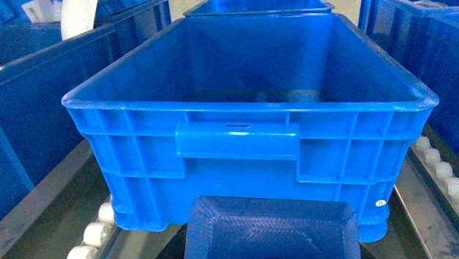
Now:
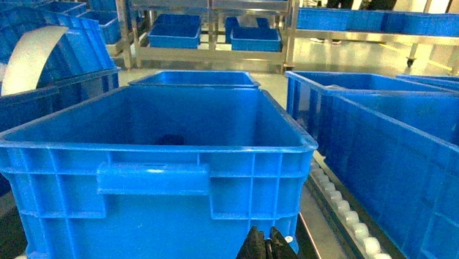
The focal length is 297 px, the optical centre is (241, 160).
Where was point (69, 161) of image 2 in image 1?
[145, 122]
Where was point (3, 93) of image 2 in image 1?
[63, 36]
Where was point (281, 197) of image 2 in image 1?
[380, 159]
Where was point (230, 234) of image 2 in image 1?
[315, 197]
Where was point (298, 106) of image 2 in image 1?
[373, 28]
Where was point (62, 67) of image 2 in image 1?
out of view
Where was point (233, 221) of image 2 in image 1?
[320, 185]
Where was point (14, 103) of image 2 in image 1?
[75, 48]
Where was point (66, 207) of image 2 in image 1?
[145, 167]
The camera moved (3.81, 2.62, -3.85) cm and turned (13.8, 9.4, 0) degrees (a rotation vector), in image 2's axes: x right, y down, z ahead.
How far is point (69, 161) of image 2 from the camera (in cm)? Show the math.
In image 1: (145, 122)
Lens distortion: small
Corrected for the turn = (145, 122) rotated by (-13.8, -9.4, 0) degrees = (88, 194)
Disparity in y = 194 - 161 = 33 px
Pixels from centre = 194 - 160 = 34 px
Depth = (focal length × move down - pixels from centre × move ahead) / disparity = (297 × 2.62 - 34 × (-3.85)) / 33 = (778.14 - (-130.9)) / 33 = 909.04 / 33 = 27.5 cm
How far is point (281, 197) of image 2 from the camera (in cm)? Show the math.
In image 1: (380, 159)
Lens distortion: small
Corrected for the turn = (380, 159) rotated by (-13.8, -9.4, 0) degrees = (327, 230)
Disparity in x = 327 - 281 = 46 px
Pixels from centre = 327 - 241 = 86 px
Depth = (focal length × move right - pixels from centre × move ahead) / disparity = (297 × 3.81 - 86 × (-3.85)) / 46 = (1131.57 - (-331.1)) / 46 = 1462.67 / 46 = 31.8 cm
